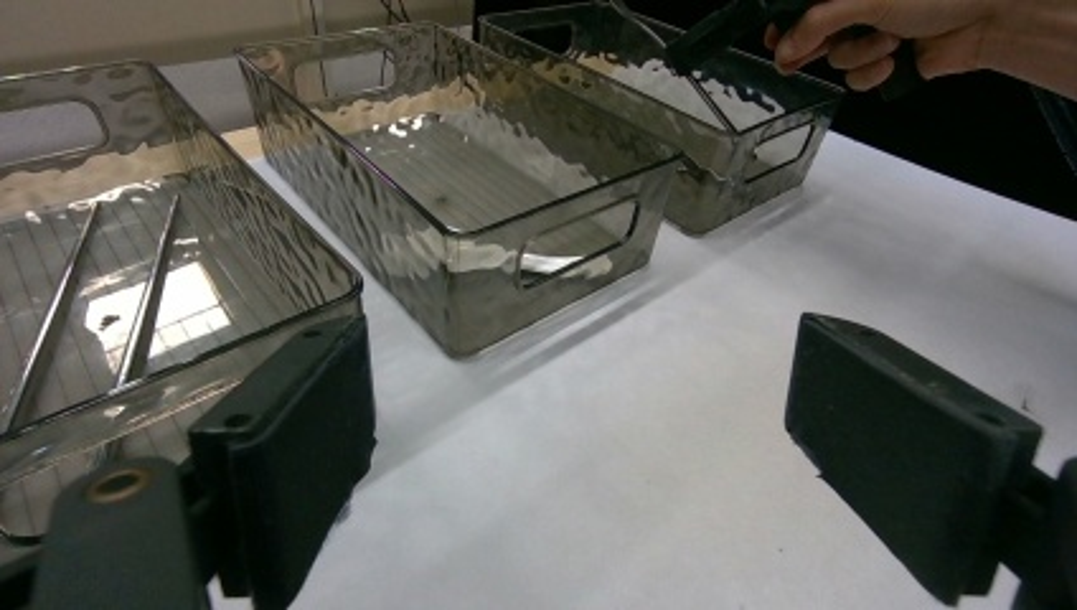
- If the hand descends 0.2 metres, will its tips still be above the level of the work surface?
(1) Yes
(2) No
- (2) No
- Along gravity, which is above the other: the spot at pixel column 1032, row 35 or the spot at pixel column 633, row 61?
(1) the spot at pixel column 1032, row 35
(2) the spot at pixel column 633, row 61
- (1) the spot at pixel column 1032, row 35
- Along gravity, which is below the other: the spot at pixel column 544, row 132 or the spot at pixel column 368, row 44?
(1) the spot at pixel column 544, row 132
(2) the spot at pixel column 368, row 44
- (1) the spot at pixel column 544, row 132
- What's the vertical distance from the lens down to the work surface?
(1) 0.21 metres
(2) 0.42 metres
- (1) 0.21 metres
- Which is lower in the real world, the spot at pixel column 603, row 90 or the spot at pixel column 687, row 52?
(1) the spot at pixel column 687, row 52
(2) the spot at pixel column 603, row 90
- (2) the spot at pixel column 603, row 90
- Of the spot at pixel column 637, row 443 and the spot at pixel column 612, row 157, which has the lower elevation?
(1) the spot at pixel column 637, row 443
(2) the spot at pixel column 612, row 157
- (1) the spot at pixel column 637, row 443
